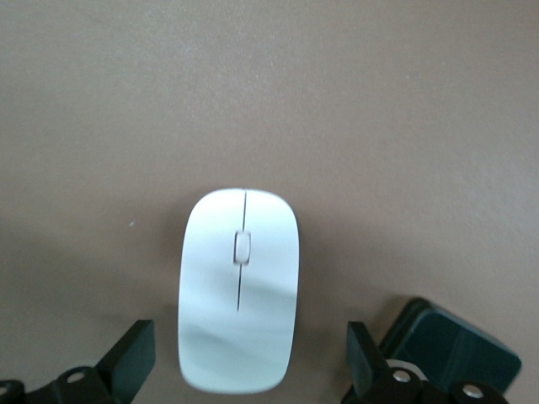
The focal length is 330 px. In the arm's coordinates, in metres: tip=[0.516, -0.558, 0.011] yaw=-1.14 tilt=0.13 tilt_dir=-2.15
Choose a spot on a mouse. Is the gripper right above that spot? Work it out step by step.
Mouse: at (240, 299)
Spot straight below the gripper: (251, 325)
Gap right in the image: about -0.004 m
Gap up in the image: about 0.015 m
Image right, in the arm's axes = (cos(yaw), sin(yaw)) = (cos(-1.14), sin(-1.14)) = (0.418, -0.909)
Image up, in the arm's axes = (-sin(yaw), cos(yaw)) = (0.909, 0.418)
Move = gap right * image right + gap up * image up = -0.004 * (0.418, -0.909) + 0.015 * (0.909, 0.418) = (0.012, 0.010) m
Target = tip + move = (0.516, -0.558) + (0.012, 0.010) = (0.528, -0.548) m
Distance to move = sqrt(0.012^2 + 0.010^2) = 0.016 m
Lined up (within 0.02 m)? 0.016 < 0.02, so yes
